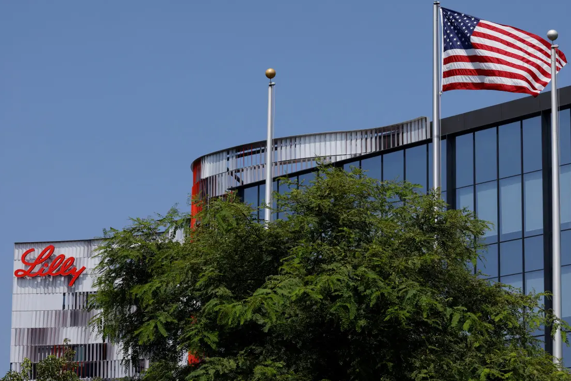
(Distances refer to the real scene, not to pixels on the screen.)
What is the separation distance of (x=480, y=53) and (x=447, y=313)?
954 centimetres

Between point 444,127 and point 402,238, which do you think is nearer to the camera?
point 402,238

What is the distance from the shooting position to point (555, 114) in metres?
29.1

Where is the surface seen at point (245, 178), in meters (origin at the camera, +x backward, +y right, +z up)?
(-56.15, -2.07, 0.61)

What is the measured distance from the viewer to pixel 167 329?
25655mm

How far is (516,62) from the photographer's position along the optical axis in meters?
30.1

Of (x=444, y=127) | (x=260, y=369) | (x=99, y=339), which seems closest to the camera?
(x=260, y=369)

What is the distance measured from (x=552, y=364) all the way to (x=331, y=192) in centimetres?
641

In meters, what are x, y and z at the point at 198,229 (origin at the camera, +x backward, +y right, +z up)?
(-27.88, -2.26, -1.02)

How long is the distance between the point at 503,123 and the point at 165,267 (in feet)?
79.4

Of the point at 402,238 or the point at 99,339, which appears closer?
the point at 402,238

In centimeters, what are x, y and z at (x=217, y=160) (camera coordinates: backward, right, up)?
(-5807, -365, 163)

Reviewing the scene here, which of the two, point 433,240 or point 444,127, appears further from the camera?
point 444,127

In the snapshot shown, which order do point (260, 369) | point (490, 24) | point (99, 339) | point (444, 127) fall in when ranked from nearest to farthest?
point (260, 369) → point (490, 24) → point (444, 127) → point (99, 339)

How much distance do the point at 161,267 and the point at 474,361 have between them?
327 inches

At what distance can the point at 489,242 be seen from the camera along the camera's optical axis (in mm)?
45752

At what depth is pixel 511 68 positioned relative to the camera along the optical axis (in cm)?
3012

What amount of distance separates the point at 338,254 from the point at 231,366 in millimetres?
3450

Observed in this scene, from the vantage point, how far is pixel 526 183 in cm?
4539

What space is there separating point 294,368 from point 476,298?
4.91 metres

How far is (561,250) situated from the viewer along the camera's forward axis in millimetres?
42944

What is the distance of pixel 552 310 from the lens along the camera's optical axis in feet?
90.9

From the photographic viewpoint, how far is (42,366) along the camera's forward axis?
4483cm
